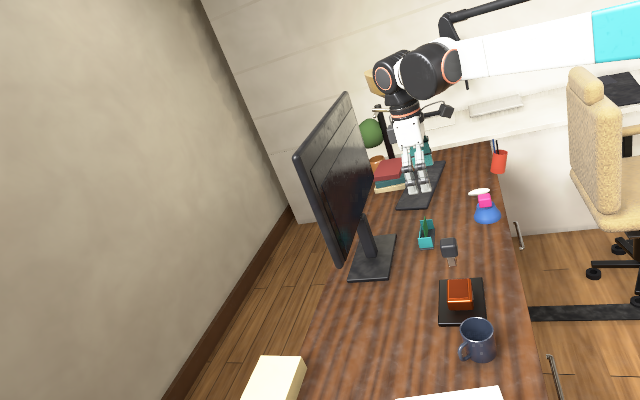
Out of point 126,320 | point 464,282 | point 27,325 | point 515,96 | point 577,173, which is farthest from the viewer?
point 515,96

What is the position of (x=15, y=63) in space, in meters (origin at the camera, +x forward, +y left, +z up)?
(1.762, 1.434, 0.643)

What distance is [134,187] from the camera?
7.406 feet

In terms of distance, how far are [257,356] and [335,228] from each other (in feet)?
5.09

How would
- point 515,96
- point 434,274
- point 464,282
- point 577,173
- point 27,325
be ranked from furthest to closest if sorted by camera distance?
point 515,96 → point 577,173 → point 27,325 → point 434,274 → point 464,282

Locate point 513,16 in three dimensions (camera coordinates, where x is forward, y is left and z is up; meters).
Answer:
(2.374, -1.228, 1.164)

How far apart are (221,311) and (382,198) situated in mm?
1500

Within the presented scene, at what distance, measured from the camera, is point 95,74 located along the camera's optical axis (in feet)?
7.00

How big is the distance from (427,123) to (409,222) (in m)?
1.22

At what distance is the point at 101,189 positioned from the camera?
6.764 feet

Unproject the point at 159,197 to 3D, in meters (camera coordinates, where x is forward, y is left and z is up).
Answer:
(2.418, 1.037, 0.016)

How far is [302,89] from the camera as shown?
3018 mm

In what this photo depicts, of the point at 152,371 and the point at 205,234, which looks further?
the point at 205,234

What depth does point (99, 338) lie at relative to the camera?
1.93 metres

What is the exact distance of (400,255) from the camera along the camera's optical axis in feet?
5.27

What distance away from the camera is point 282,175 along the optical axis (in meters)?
3.52

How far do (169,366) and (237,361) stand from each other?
413 millimetres

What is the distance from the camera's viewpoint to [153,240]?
2326mm

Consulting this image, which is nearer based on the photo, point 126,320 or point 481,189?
point 481,189

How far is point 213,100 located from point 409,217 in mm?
2020

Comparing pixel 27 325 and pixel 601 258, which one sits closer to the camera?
pixel 27 325

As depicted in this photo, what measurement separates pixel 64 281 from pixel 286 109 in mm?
2009

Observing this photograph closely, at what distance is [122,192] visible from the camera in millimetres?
2178
